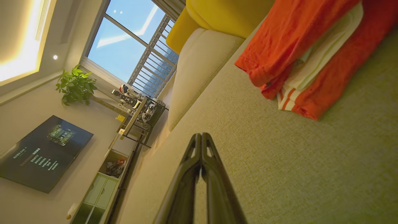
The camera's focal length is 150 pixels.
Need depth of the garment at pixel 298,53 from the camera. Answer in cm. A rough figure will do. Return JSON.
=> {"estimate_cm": 15}
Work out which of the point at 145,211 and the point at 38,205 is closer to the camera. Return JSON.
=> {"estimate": "point at 145,211"}
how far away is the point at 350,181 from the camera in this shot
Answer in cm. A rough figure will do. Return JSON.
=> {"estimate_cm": 12}
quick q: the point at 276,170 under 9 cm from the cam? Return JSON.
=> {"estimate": false}
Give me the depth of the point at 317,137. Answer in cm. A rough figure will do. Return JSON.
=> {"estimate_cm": 15}
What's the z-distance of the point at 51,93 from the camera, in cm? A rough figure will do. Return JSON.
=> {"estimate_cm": 284}
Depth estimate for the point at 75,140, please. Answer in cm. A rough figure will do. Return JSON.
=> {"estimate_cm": 254}
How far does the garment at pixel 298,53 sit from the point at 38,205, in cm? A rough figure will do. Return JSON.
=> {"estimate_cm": 291}
